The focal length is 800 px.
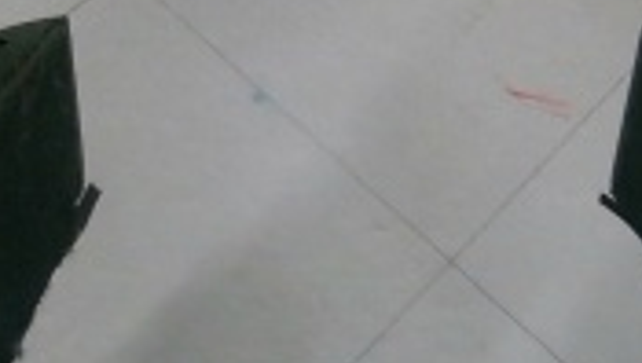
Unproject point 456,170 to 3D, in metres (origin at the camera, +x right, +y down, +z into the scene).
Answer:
(0.027, -0.002, 0.158)

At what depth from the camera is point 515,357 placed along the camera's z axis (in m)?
0.142

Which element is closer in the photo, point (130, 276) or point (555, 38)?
point (130, 276)

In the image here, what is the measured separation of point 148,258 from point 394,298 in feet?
0.147

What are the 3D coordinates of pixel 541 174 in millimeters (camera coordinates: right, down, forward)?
(44, -2, 159)

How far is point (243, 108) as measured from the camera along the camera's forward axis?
160 millimetres

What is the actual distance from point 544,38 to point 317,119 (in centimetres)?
5.5

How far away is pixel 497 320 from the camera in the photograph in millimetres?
145

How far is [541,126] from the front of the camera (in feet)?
0.539

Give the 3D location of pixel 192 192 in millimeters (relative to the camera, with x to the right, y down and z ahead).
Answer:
(-24, 2, 150)

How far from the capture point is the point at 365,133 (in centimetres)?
16.0

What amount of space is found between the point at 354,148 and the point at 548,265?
43 mm

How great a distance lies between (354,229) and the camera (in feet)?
0.493

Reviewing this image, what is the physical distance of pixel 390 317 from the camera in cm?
14.3

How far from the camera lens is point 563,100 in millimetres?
168

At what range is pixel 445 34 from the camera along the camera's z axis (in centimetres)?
17.2

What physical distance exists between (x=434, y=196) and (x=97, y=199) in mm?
64

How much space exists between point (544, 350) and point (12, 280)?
94 mm

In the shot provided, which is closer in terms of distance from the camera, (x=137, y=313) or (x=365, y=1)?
(x=137, y=313)

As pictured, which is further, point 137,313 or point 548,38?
point 548,38

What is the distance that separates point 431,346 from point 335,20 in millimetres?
72
